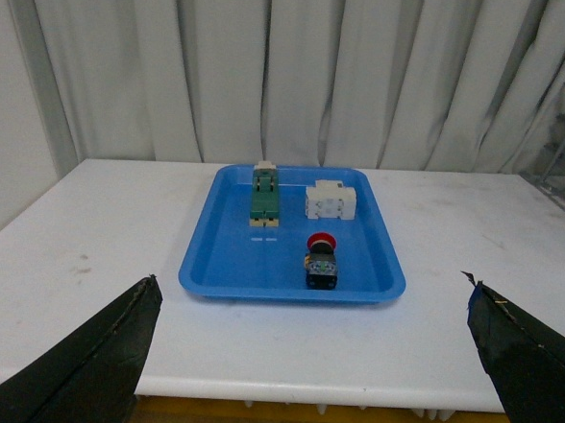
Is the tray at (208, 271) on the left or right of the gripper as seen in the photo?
Left

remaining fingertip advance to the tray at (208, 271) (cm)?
About 30.1 cm

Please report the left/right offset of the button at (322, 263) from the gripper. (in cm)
Right by 4.9 cm

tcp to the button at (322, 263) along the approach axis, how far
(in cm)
About 28.4 cm

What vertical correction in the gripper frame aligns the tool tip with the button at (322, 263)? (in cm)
Down by 22.6 cm

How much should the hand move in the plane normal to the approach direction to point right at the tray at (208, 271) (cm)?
Left by 9.2 cm, down by 25.4 cm

